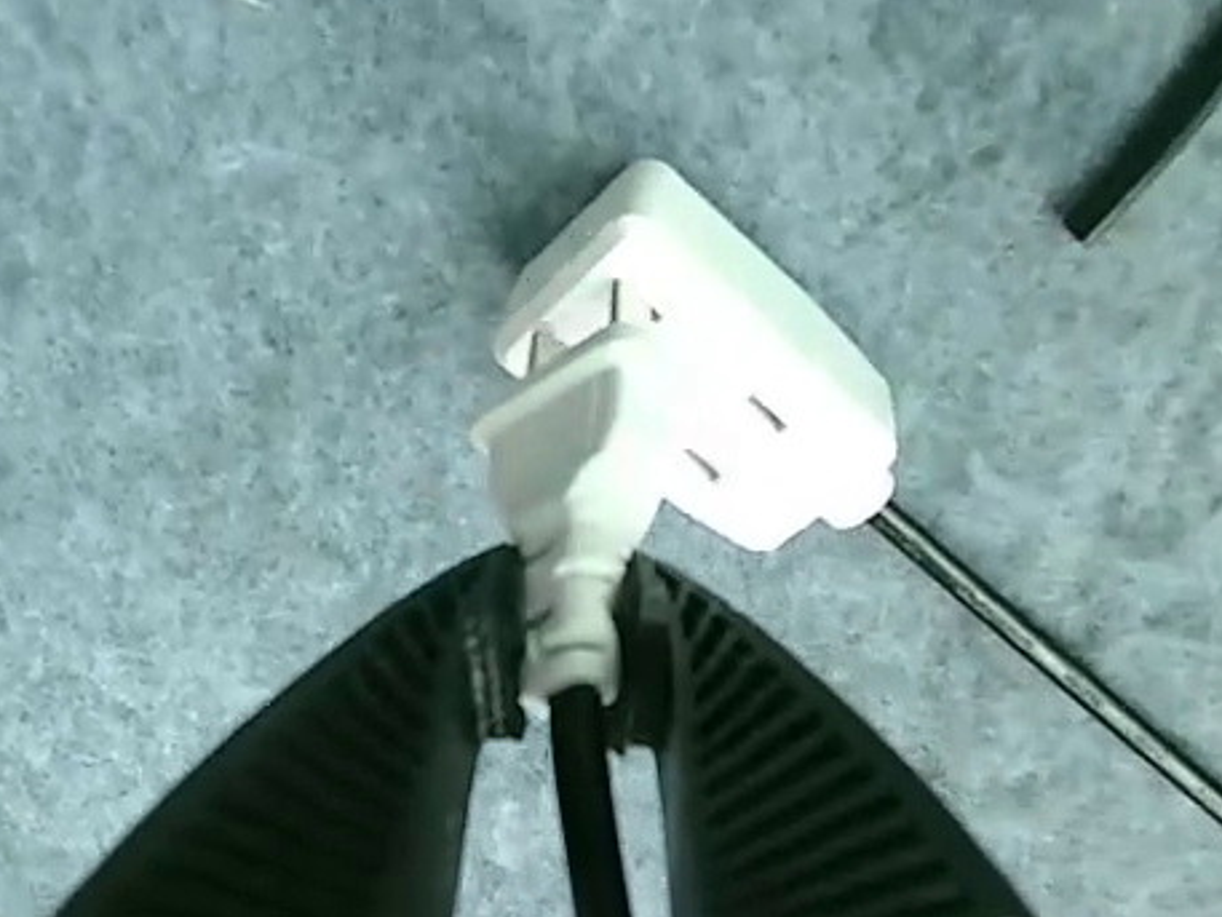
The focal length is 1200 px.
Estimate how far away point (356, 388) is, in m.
0.180
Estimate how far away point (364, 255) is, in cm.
17.1
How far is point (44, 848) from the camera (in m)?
0.238
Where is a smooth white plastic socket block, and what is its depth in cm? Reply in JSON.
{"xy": [782, 418], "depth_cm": 15.2}
